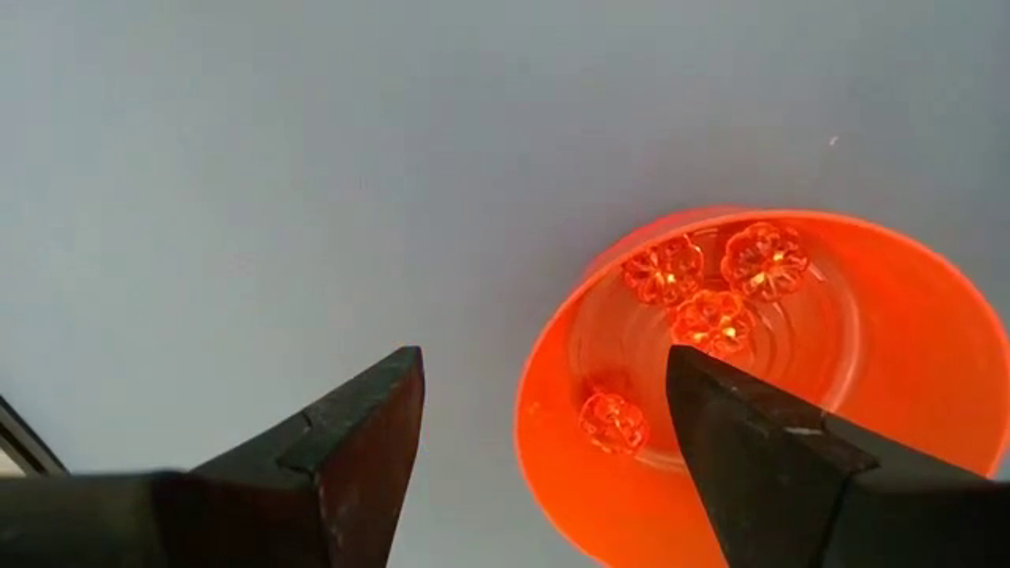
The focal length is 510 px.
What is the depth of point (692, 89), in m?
0.14
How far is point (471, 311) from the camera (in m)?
0.18
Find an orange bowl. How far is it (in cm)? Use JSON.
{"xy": [884, 300], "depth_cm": 14.1}
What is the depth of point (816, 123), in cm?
14.2
